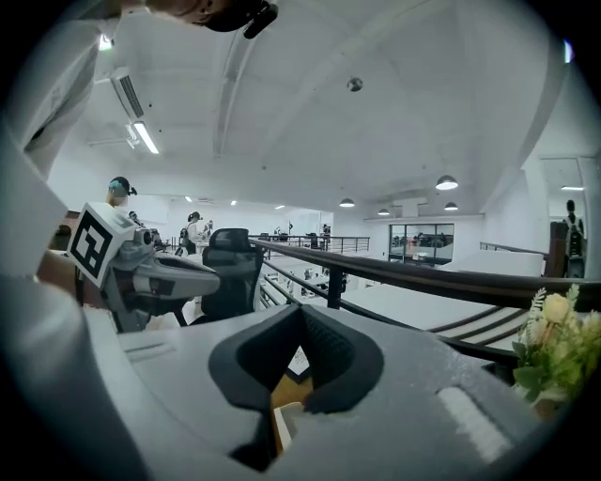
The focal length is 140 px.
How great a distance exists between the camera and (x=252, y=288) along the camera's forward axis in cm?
94.4

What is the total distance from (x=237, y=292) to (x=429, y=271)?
1.080m

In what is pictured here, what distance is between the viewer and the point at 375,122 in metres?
2.183

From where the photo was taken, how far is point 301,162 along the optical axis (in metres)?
3.953

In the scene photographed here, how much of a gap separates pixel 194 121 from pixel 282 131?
1922 millimetres

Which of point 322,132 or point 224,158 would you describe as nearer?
point 322,132

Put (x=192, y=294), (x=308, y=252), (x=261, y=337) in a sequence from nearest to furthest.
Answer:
(x=261, y=337), (x=192, y=294), (x=308, y=252)

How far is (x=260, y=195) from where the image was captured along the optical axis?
409.7cm

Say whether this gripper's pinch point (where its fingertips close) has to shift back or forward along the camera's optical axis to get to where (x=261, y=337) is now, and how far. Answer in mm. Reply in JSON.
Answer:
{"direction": "back", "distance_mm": 43}

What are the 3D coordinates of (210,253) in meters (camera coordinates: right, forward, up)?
(-0.708, 0.991, -0.137)

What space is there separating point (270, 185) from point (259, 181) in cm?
35.6

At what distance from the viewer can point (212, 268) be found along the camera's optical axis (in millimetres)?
963

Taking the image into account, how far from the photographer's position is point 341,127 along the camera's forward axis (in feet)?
8.240

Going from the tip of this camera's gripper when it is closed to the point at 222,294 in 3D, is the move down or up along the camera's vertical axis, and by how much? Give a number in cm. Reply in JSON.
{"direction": "down", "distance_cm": 38.0}

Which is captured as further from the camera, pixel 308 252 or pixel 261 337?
pixel 308 252

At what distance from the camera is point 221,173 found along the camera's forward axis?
3.465 metres

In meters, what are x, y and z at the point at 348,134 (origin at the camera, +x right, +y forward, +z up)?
(1.064, 2.687, 2.261)

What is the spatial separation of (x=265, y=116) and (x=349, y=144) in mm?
2027

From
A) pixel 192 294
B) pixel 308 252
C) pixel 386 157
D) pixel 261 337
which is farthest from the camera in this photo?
pixel 386 157

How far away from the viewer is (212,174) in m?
3.384

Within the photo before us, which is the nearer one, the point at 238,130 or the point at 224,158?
the point at 238,130

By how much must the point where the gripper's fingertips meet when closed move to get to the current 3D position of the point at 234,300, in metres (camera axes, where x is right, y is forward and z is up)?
(-0.477, 0.806, -0.413)

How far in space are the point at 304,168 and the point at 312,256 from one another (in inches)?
162.13

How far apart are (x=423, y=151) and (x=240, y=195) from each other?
497.5 cm

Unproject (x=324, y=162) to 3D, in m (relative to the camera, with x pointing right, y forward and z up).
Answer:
(0.671, 3.810, 2.141)

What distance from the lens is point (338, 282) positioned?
650 mm

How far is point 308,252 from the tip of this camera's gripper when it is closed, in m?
0.723
